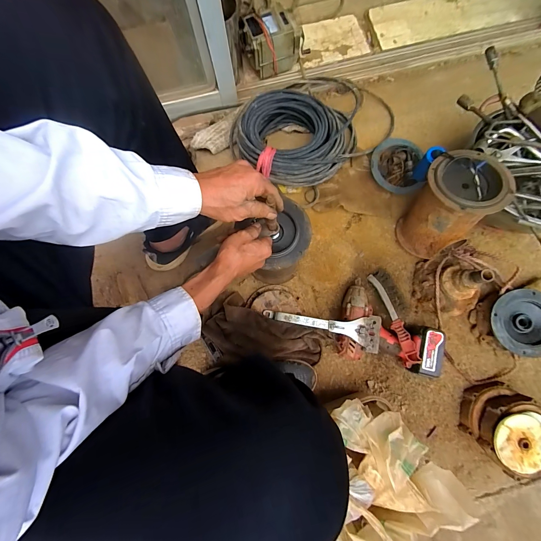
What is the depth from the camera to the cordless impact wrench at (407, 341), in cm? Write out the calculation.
Edges: (342, 312), (445, 336)
Physical span across the line of sight ≈ 25.8 cm
Span in the image = √((445 - 342)² + (336 - 312)²) = 106 px
Focal length ≈ 280 px
Depth = focal length · physical span / span in the image = 280 · 25.8 / 106 = 68.2 cm
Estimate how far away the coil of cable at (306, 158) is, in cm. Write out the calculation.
Edges: (229, 138), (356, 138)
Physical span across the line of sight ≈ 35.7 cm
Span in the image = 356 - 229 = 127 px
Depth = focal length · physical span / span in the image = 280 · 35.7 / 127 = 78.7 cm
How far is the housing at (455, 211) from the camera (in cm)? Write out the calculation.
Edges: (398, 243), (502, 164)
Physical span across the line of sight ≈ 30.4 cm
Span in the image = √((502 - 398)² + (243 - 164)²) = 131 px
Depth = focal length · physical span / span in the image = 280 · 30.4 / 131 = 65.0 cm
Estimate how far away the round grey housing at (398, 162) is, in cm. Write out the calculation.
Edges: (396, 138), (396, 194)
Physical span across the line of sight ≈ 15.7 cm
Span in the image = 194 - 138 = 56 px
Depth = focal length · physical span / span in the image = 280 · 15.7 / 56 = 78.5 cm
